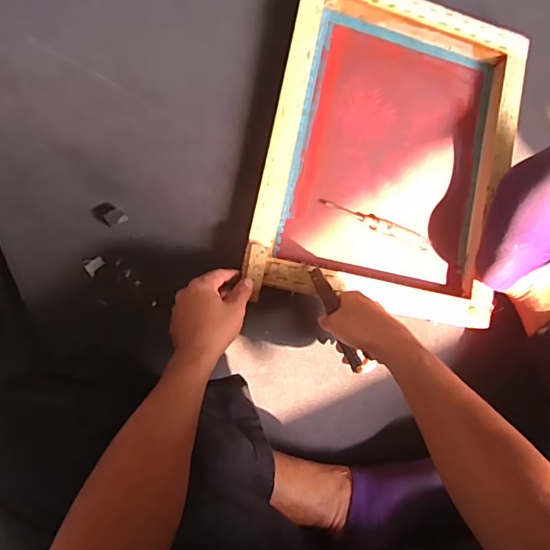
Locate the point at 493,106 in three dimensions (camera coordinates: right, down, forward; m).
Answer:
(0.341, -0.261, 0.710)

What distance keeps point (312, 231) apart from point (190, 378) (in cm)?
29.9

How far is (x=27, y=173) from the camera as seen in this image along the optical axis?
0.646 meters

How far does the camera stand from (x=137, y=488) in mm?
403

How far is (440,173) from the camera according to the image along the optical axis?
0.704m

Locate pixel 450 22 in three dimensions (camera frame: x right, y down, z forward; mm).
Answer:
(264, -374, 695)

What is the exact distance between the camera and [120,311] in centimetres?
64.3

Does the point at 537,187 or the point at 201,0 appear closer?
the point at 537,187

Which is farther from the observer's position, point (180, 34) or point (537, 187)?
point (180, 34)

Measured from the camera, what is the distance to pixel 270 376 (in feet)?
2.104

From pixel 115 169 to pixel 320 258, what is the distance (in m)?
0.309

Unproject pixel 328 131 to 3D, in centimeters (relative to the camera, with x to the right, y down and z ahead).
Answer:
(8.2, -21.0, 69.8)

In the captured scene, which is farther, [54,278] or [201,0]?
[201,0]

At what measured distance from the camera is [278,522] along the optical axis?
0.531m

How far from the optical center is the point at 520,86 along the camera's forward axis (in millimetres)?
695

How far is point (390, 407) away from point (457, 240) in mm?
277

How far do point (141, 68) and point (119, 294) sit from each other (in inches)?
12.57

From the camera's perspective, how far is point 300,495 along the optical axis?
0.562 m

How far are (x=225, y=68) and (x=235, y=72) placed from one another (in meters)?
0.014

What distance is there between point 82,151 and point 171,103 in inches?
5.47

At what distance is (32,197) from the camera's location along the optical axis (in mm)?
640
